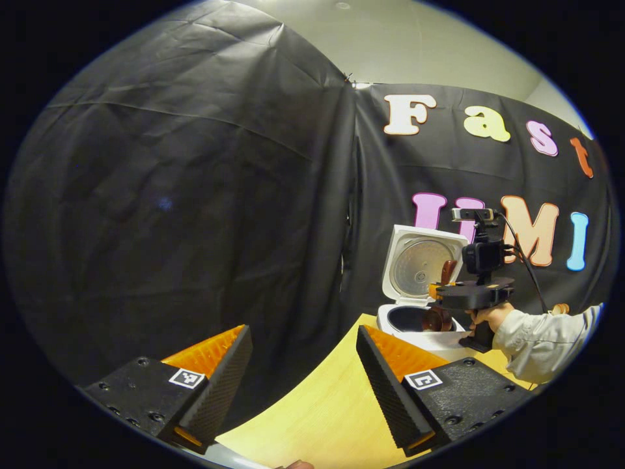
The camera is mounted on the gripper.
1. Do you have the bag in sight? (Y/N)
N
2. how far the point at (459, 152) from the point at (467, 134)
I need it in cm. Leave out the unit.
13.0
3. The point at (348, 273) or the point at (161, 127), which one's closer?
point at (161, 127)
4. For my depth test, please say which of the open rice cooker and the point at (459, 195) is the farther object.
point at (459, 195)
